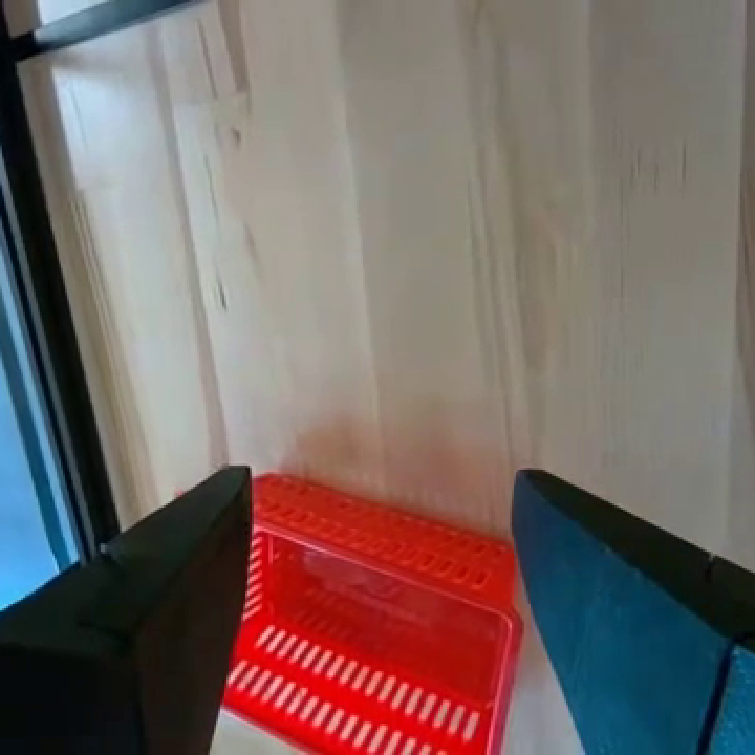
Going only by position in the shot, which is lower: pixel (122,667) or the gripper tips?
Pixel (122,667)

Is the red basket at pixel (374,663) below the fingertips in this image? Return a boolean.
True

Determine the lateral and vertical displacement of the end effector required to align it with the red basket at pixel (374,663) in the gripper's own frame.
Right 0.009 meters; down 0.192 meters

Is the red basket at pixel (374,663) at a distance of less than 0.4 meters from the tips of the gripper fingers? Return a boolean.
True

